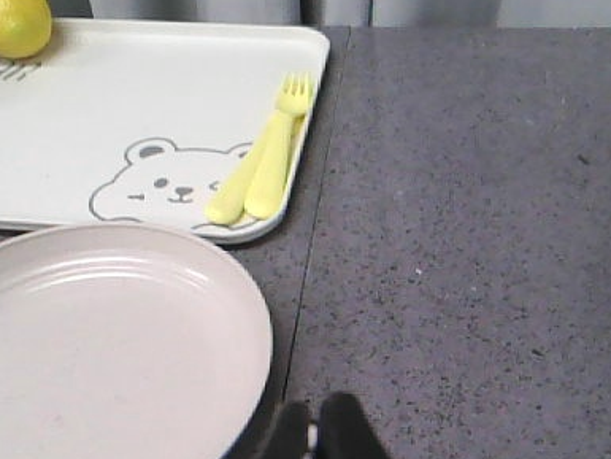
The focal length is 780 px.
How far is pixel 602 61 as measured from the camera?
24.05 inches

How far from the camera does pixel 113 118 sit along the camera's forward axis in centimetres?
57.1

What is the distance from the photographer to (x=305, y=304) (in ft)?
1.402

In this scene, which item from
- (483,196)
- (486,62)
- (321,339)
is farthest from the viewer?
(486,62)

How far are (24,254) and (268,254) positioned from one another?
0.137 m

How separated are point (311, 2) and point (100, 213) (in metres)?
0.307

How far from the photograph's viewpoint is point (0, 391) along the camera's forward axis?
0.390m

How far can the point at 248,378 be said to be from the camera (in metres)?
0.367

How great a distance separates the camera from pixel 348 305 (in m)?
0.424

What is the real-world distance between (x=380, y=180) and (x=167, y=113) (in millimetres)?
171

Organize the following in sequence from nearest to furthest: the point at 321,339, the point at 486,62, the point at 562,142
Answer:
the point at 321,339, the point at 562,142, the point at 486,62

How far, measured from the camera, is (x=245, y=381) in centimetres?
36.8

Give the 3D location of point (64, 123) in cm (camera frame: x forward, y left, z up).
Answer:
(57.0, 17.4, 7.7)

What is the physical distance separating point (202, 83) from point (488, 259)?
0.903 ft

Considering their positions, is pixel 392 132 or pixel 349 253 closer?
pixel 349 253

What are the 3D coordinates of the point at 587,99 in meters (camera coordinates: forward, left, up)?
(0.571, -0.206, 0.095)

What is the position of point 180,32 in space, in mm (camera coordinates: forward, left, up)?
(659, 105, 164)

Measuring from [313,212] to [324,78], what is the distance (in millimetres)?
163

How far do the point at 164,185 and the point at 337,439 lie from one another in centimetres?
42.6

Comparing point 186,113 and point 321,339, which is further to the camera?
point 186,113

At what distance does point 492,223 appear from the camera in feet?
1.544

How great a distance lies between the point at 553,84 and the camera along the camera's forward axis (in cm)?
58.9

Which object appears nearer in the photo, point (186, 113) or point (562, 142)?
point (562, 142)
